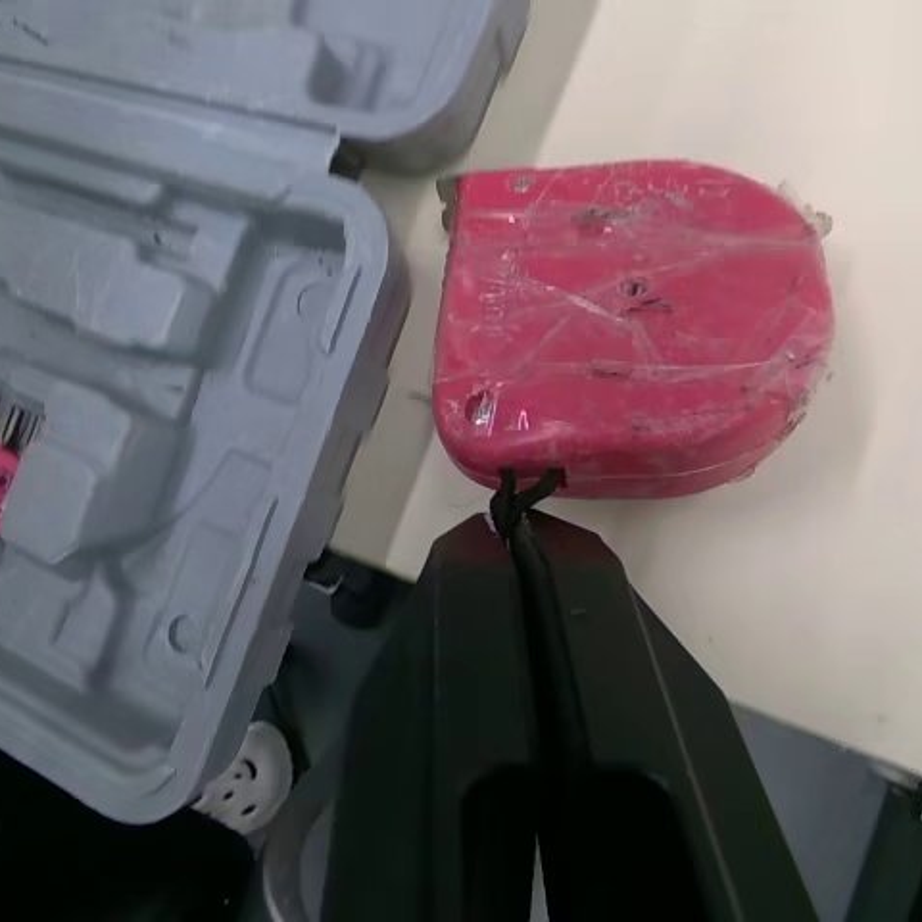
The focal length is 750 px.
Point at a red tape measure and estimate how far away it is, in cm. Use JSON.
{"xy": [629, 317], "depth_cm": 10.5}
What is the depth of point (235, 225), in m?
0.14
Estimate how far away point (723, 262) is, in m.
0.11
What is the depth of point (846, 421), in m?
0.12
